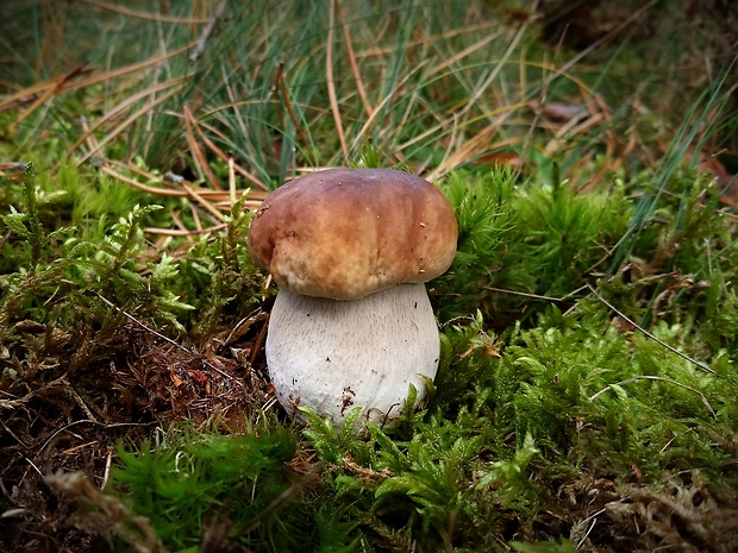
Looking at the white mushroom stem located at (352,352) and the mushroom located at (352,288), the one that is larger in reality is the mushroom.
The breadth of the mushroom located at (352,288) is about 5.8 cm.
The length of the brown mushroom cap located at (352,233) is about 6.4 cm.
Relative to the camera, the brown mushroom cap located at (352,233) sits at a depth of 19.8 cm.
